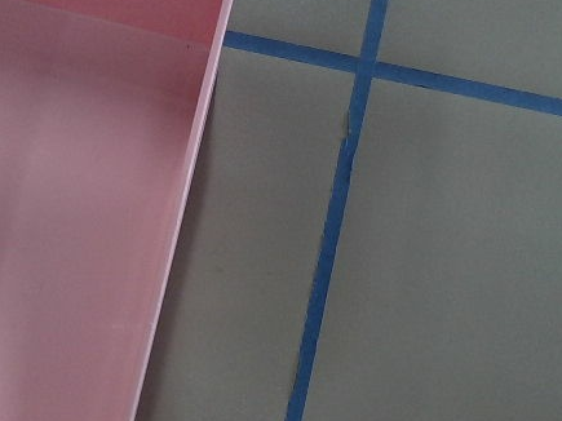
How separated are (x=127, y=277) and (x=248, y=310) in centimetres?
7.7

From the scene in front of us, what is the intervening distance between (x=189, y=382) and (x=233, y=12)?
228 millimetres

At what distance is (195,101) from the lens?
0.362 metres

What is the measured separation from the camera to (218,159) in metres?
0.364

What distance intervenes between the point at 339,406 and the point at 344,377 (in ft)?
0.058

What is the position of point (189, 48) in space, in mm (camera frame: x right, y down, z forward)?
(-56, -98, 361)

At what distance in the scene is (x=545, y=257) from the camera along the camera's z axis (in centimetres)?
37.7

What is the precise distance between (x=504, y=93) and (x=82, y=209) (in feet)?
0.882

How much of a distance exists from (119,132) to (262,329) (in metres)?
0.149

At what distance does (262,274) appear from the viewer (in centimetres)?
36.5

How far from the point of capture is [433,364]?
372 millimetres

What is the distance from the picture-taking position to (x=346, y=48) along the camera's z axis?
371 mm

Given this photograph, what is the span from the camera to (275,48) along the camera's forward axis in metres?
0.368

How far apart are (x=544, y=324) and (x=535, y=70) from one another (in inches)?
6.19

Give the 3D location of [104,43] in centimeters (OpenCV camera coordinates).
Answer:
(-10.8, -10.2, 35.9)

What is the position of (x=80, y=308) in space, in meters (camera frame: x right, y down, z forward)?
(-0.122, 0.059, 0.356)

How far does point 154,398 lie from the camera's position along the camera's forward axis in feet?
1.178

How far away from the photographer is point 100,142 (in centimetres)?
35.8

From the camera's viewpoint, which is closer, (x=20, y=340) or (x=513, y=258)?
(x=20, y=340)
